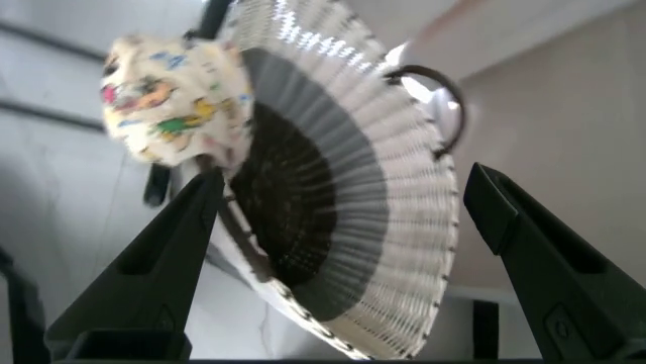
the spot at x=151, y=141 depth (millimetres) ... 314
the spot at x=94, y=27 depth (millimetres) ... 679
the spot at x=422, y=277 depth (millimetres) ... 490
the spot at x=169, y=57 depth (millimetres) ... 265
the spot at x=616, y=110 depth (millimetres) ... 814
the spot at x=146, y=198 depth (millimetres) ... 677
